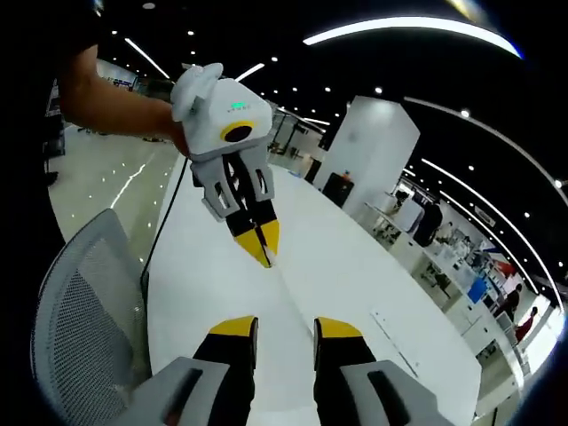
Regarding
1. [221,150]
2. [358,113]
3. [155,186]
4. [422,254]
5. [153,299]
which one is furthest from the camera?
[358,113]

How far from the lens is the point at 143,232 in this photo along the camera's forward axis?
150.9cm

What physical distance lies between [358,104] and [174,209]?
341.9 centimetres

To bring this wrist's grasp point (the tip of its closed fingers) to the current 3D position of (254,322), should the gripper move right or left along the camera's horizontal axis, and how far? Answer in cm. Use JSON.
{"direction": "left", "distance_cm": 2.9}

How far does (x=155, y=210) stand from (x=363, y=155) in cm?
301.2

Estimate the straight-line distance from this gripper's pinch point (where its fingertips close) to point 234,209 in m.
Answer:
0.113

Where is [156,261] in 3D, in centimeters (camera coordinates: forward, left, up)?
(34.3, 28.3, -7.2)

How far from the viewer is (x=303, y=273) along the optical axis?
54.7cm

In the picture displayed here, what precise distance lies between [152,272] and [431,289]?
488.7 centimetres

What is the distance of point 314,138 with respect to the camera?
5.671m

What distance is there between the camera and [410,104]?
6.954 ft

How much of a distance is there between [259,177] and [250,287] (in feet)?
0.967

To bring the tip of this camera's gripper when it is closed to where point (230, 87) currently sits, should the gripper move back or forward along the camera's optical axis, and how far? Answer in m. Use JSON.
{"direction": "back", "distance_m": 0.020}

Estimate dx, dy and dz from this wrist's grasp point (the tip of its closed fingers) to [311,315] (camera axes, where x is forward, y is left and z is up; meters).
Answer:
(0.290, -0.054, -0.153)

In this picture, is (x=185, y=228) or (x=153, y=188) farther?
(x=153, y=188)

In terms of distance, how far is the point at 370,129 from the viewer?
98.29 inches

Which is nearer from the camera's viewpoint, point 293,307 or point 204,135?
point 204,135

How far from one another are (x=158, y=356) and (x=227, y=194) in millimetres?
271

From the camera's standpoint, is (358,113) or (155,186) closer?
(155,186)

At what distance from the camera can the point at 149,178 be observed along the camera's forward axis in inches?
92.52

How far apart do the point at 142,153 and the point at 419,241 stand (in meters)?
5.430

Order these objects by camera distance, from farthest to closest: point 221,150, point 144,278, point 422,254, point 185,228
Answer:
point 422,254, point 185,228, point 144,278, point 221,150

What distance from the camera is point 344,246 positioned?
2.798ft

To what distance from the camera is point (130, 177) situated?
6.991 ft

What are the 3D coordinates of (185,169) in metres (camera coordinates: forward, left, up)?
(0.825, 0.498, 0.296)

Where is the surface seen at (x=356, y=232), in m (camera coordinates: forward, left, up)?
(1.103, -0.439, -0.026)

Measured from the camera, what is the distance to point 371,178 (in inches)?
104.86
